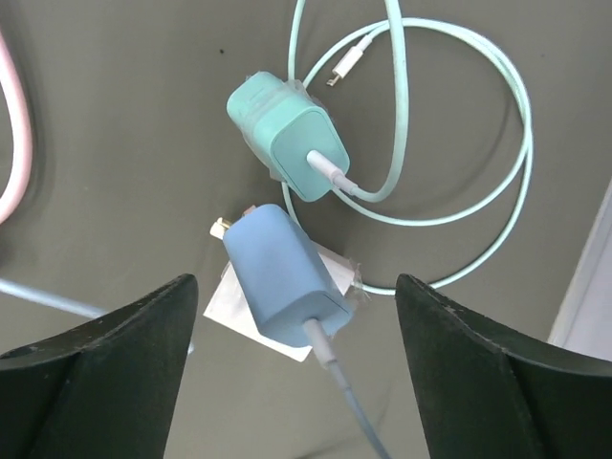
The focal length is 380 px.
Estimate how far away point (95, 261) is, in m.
0.200
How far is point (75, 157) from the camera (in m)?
0.188
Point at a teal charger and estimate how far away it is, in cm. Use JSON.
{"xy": [281, 123], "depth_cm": 13.8}
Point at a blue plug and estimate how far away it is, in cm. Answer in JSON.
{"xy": [290, 289], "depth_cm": 12.5}
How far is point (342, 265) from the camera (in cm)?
18.7
